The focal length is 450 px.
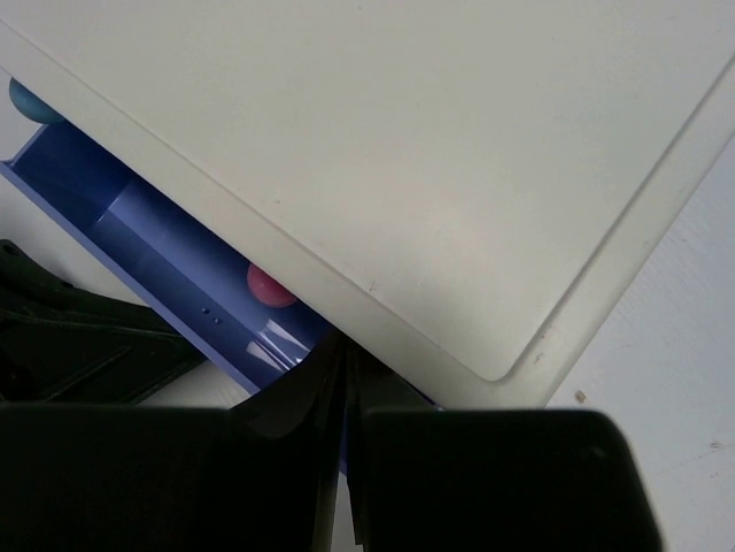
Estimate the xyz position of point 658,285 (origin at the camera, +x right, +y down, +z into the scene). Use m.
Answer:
(0.164, 0.002, 0.251)

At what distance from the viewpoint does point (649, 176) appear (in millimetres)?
105

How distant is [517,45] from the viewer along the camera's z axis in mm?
114

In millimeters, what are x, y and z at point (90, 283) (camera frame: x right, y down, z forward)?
(-172, 0, 275)

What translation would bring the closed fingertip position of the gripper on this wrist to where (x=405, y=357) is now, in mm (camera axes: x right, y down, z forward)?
(15, 0, -49)

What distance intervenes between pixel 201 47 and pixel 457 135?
0.071 m

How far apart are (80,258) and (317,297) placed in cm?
24.3

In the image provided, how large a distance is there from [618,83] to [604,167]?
24 mm

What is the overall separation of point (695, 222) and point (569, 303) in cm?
21.3

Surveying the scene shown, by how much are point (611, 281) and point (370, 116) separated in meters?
0.069

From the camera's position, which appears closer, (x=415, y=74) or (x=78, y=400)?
(x=415, y=74)

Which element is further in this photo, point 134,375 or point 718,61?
point 134,375

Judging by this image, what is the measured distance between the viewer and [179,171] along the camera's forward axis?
0.363 feet

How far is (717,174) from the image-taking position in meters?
0.258

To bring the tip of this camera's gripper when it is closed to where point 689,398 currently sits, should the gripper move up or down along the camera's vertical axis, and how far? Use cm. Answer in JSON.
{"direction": "down", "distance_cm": 4.6}

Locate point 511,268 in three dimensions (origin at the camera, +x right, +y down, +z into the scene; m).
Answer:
(0.032, -0.003, 0.102)

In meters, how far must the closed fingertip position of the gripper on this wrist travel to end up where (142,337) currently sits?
0.117

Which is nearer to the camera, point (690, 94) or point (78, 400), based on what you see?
point (690, 94)

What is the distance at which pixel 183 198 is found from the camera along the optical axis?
10.9 cm

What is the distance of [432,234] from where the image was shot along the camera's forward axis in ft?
0.340

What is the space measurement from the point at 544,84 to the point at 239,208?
0.082 meters

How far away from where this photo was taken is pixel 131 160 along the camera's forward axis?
0.113 m

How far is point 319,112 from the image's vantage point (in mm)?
111

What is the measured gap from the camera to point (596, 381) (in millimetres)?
247

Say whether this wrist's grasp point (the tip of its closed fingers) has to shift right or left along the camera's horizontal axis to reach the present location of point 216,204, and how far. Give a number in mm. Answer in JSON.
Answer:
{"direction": "left", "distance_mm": 30}
